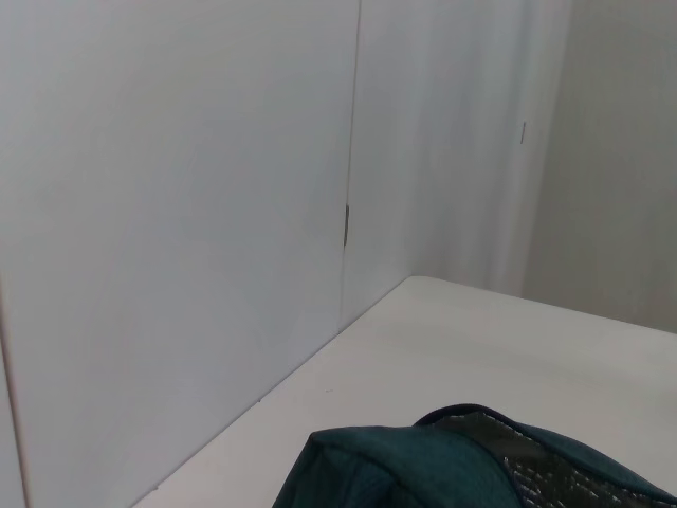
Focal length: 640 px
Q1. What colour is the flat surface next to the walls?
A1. Off-white

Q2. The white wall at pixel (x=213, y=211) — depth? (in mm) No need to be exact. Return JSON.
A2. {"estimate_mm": 450}

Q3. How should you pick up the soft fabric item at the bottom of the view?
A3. Gently pinch a fold and lift

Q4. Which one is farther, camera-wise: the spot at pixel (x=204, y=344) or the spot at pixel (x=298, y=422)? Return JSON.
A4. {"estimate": "spot at pixel (x=298, y=422)"}

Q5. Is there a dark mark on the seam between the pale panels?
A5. Yes, there is a dark mark along the seam.

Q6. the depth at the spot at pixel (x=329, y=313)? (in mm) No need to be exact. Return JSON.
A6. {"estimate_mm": 663}

